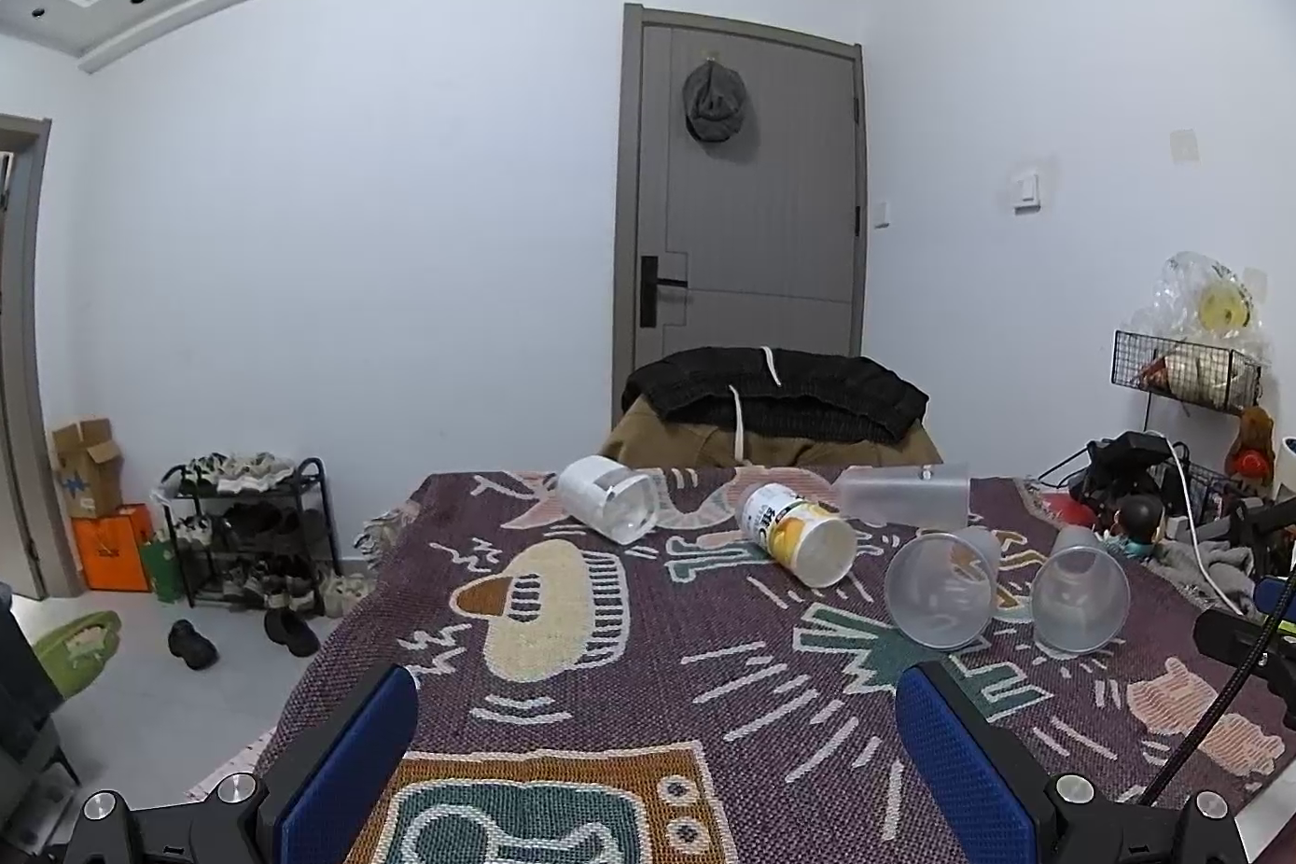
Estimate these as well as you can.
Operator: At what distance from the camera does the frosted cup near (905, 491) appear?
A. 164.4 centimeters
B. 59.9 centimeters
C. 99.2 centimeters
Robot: B.
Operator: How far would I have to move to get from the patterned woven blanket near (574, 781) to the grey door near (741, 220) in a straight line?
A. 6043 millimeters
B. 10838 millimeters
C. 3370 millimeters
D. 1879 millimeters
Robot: D.
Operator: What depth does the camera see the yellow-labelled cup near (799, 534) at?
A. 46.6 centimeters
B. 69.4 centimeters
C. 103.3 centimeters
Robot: A.
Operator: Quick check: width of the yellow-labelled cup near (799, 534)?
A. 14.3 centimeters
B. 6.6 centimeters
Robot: B.
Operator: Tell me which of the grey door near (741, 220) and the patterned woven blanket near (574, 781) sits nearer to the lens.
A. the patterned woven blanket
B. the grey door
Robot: A.
